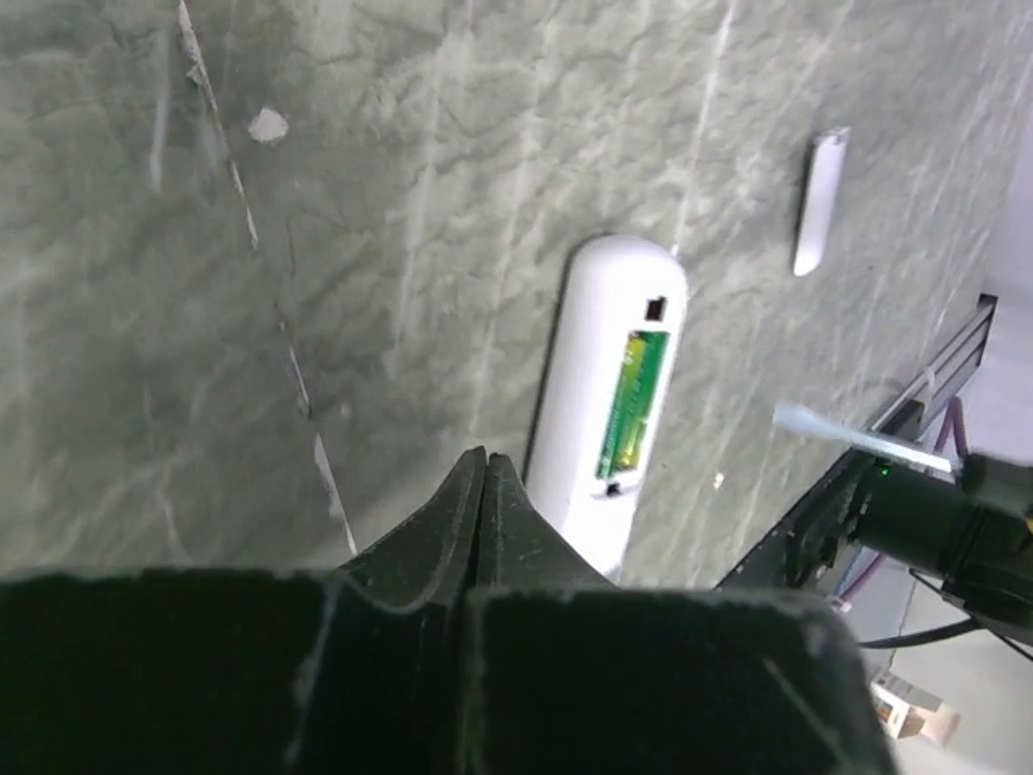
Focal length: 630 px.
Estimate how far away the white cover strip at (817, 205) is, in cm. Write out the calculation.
Physical span ~ 6.2 cm
Endpoints: (804, 275), (833, 129)
Span in pixels = sqrt((833 - 804)**2 + (275 - 129)**2) = 149 px
Depth = focal length * physical span / span in pixels = 630 * 6.2 / 149 = 26.2 cm
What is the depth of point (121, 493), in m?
0.117
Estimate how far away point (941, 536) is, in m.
0.387
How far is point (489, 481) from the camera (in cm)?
12.0
